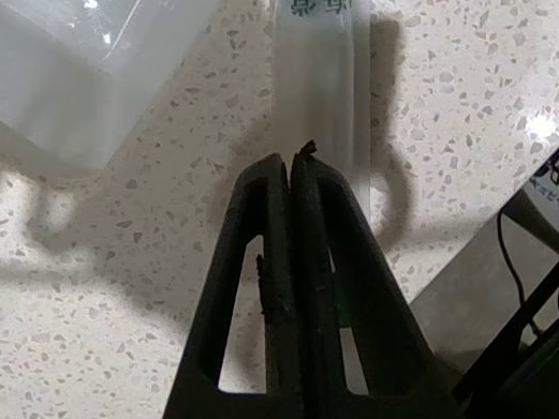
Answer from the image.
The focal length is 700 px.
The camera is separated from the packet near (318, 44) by 0.218 m.
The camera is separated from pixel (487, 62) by 0.246 m.
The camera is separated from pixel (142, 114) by 0.244 m.
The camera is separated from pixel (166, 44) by 0.235 m.
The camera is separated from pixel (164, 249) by 0.268 m.
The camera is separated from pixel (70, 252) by 0.267 m.
